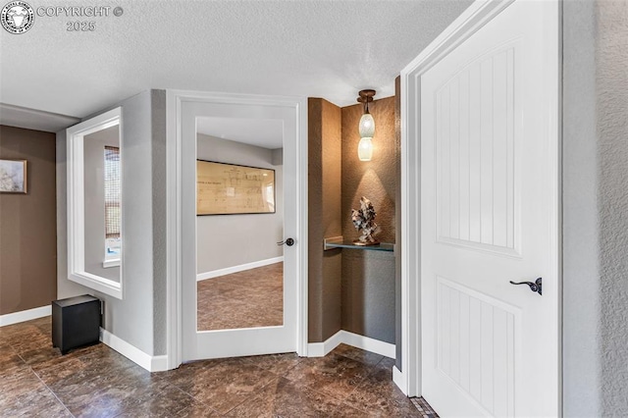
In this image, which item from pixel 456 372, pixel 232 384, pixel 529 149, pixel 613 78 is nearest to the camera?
pixel 613 78

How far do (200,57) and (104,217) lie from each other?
2124 mm

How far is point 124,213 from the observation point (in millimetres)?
2631

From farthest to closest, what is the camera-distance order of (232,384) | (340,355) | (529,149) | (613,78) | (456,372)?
(340,355), (232,384), (456,372), (529,149), (613,78)

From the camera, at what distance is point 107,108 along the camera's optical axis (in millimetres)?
2826

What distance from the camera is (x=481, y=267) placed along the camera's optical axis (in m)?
1.51

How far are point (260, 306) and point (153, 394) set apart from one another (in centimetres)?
91

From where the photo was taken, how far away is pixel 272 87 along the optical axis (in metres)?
2.38

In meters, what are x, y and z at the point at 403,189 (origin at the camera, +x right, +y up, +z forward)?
(0.57, 0.12, 2.07)

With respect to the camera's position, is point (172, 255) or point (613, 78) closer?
point (613, 78)

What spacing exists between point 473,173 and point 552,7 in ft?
2.26

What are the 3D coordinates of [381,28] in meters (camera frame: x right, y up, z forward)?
(0.33, 0.87, 1.59)

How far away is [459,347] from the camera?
5.51 ft

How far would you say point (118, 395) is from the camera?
2.09 m

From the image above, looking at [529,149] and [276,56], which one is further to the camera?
[276,56]

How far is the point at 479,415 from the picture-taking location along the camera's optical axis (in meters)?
1.54

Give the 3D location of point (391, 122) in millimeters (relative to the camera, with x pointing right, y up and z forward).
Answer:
(606, 683, 2572)

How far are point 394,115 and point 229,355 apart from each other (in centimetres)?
224

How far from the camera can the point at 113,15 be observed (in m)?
1.46

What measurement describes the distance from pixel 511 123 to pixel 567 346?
2.80 ft

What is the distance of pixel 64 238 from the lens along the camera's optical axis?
141 inches

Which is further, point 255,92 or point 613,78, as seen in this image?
point 255,92

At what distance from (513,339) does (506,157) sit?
76 centimetres
